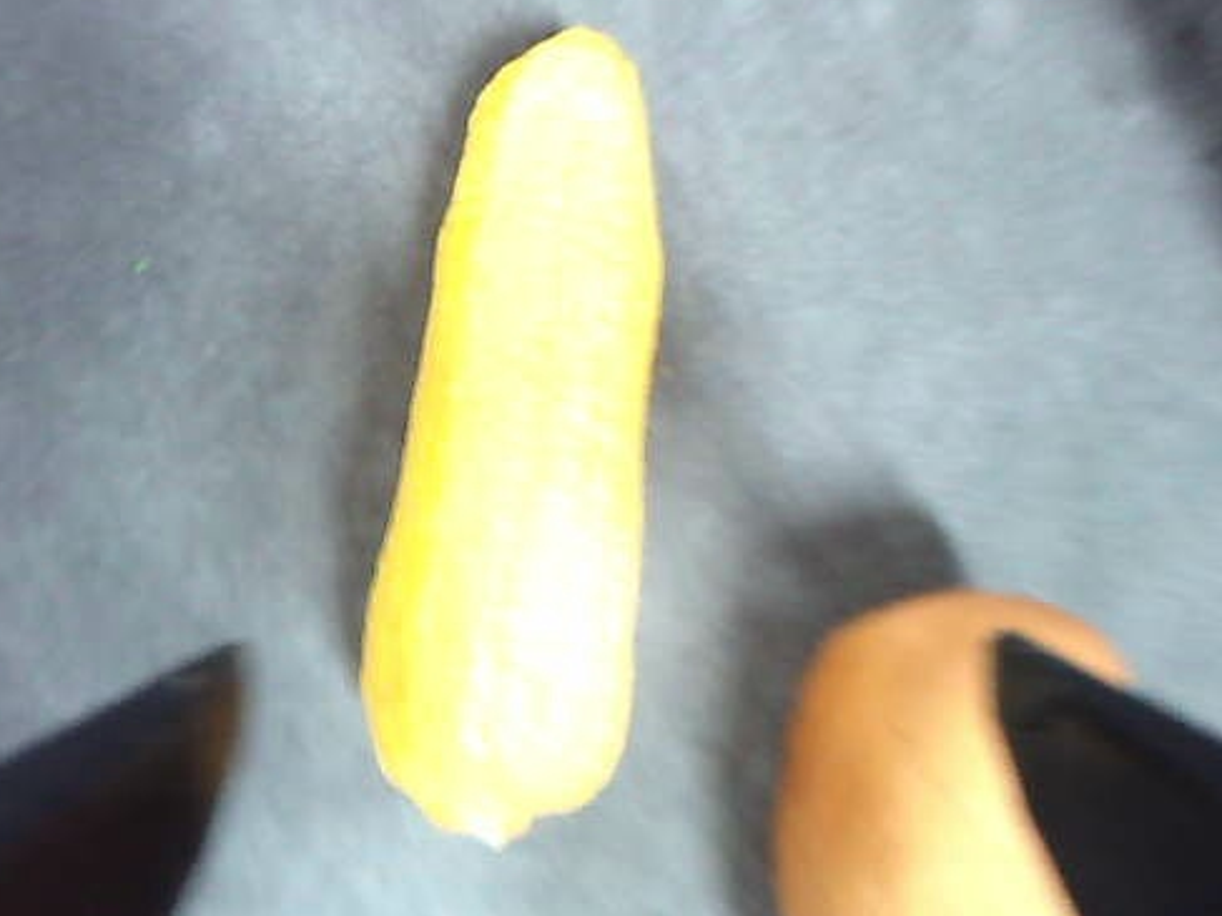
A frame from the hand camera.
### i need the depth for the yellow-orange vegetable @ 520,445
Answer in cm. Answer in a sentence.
From where the picture was taken, the yellow-orange vegetable @ 520,445 is about 17.7 cm away.

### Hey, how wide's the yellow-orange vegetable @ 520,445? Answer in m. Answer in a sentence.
The yellow-orange vegetable @ 520,445 measures 0.039 m across.

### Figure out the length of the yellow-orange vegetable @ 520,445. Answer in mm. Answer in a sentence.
The actual length of the yellow-orange vegetable @ 520,445 is close to 134 mm.

